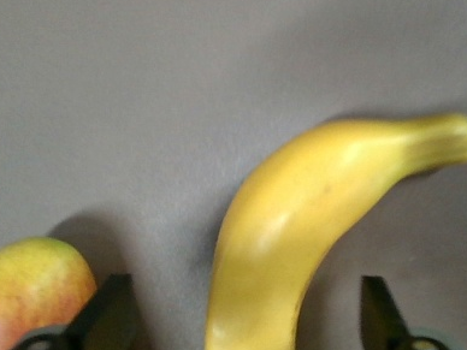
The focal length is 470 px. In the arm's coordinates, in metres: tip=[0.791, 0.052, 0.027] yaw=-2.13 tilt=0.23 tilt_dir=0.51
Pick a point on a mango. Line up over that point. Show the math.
Mango: pixel (18, 300)
Where the gripper would land: (245, 307)
Gap right in the picture ≈ -0.077 m
Gap up in the picture ≈ 0.005 m
Picture right, in the arm's axes = (cos(yaw), sin(yaw)) = (cos(-2.13), sin(-2.13)) = (-0.531, -0.848)
Picture up, in the arm's axes = (-sin(yaw), cos(yaw)) = (0.848, -0.531)
Move = gap right * picture right + gap up * picture up = -0.077 * (-0.531, -0.848) + 0.005 * (0.848, -0.531) = (0.045, 0.063) m
Goal = tip + move = (0.791, 0.052) + (0.045, 0.063) = (0.836, 0.115) m
Distance to move = sqrt(0.045^2 + 0.063^2) = 0.077 m
Lined up to begin with (within 0.02 m)? 0.077 >= 0.02, so no
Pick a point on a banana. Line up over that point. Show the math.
Banana: pixel (283, 259)
Where the gripper would land: (245, 307)
Gap right in the picture ≈ 0.016 m
Gap up in the picture ≈ 0.020 m
Picture right, in the arm's axes = (cos(yaw), sin(yaw)) = (cos(-2.13), sin(-2.13)) = (-0.531, -0.848)
Picture up, in the arm's axes = (-sin(yaw), cos(yaw)) = (0.848, -0.531)
Move = gap right * picture right + gap up * picture up = 0.016 * (-0.531, -0.848) + 0.020 * (0.848, -0.531) = (0.008, -0.024) m
Goal = tip + move = (0.791, 0.052) + (0.008, -0.024) = (0.799, 0.028) m
Distance to move = sqrt(0.008^2 + (-0.024)^2) = 0.025 m
Lined up to begin with (within 0.02 m)? 0.025 >= 0.02, so no
